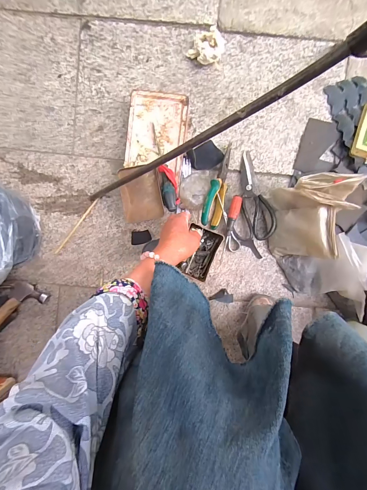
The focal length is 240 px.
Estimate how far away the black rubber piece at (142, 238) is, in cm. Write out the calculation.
Edge pixels: (131, 237), (152, 237)
True size: about 4.9 cm
Apparent size = 152 - 131 = 21 px
Depth = focal length * true size / apparent size = 240 * 4.9 / 21 = 56.0 cm
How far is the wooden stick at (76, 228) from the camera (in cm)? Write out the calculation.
Edge pixels: (98, 198), (55, 254)
True size: about 16.3 cm
Apparent size = sqrt((98 - 55)^2 + (254 - 198)^2) = 71 px
Depth = focal length * true size / apparent size = 240 * 16.3 / 71 = 55.1 cm
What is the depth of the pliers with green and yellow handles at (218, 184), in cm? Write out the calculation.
Edge pixels: (229, 143), (218, 225)
True size: about 18.0 cm
Apparent size = sqrt((229 - 218)^2 + (225 - 143)^2) = 83 px
Depth = focal length * true size / apparent size = 240 * 18.0 / 83 = 52.0 cm
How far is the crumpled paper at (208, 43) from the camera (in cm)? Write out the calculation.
Edge pixels: (216, 25), (197, 62)
True size: about 8.8 cm
Apparent size = sqrt((216 - 197)^2 + (62 - 25)^2) = 42 px
Depth = focal length * true size / apparent size = 240 * 8.8 / 42 = 50.3 cm
